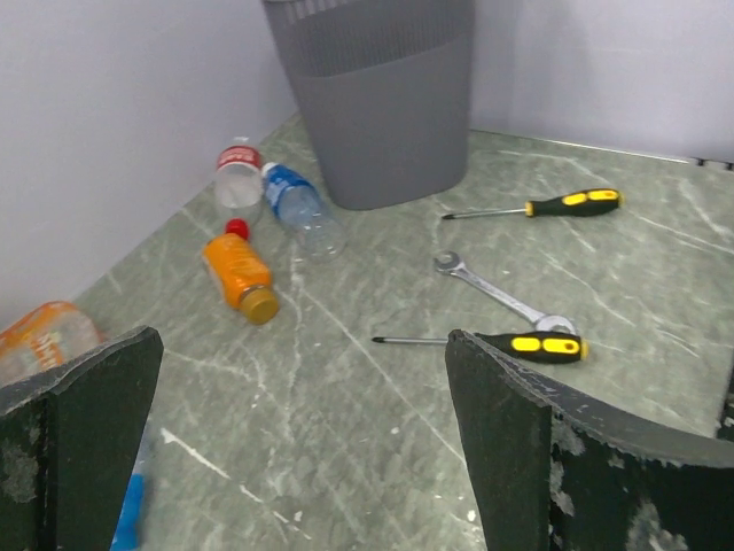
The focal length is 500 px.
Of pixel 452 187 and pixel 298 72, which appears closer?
pixel 298 72

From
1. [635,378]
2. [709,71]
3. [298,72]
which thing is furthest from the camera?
[709,71]

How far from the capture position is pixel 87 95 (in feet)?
1.948

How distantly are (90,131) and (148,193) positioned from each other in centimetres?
12.3

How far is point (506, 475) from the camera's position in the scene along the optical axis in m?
0.104

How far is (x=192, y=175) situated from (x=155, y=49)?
187 mm

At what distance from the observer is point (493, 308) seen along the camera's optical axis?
21.10 inches

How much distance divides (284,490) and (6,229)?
1.493 feet

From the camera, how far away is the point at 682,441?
73 mm

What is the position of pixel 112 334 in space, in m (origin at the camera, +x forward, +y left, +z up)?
(0.592, 0.319, -0.074)

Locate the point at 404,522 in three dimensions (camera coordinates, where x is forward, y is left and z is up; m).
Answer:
(0.400, -0.029, -0.199)

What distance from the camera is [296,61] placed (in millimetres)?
536

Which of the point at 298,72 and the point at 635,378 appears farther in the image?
the point at 298,72

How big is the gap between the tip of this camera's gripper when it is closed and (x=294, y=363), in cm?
38.7

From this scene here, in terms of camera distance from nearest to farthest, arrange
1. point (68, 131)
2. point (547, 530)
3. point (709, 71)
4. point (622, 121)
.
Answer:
point (547, 530), point (68, 131), point (709, 71), point (622, 121)

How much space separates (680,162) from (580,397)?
67.4cm

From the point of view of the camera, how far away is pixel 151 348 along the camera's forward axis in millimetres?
138

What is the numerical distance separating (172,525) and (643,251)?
0.547 metres

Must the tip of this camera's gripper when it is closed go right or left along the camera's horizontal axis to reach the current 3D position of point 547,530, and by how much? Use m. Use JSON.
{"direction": "right", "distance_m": 0.050}

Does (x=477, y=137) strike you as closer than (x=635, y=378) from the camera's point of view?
No

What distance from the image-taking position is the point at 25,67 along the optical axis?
52.7 cm

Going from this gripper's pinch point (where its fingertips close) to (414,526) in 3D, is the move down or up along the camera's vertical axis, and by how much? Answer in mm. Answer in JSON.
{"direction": "down", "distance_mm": 182}

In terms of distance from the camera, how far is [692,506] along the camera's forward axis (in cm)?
5.6

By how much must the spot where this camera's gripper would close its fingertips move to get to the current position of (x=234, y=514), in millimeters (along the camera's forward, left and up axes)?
(273, 96, -191)

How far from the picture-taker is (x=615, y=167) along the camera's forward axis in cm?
66.2

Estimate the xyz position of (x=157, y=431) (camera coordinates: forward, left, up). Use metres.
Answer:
(0.488, 0.215, -0.160)

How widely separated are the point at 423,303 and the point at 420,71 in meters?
0.252
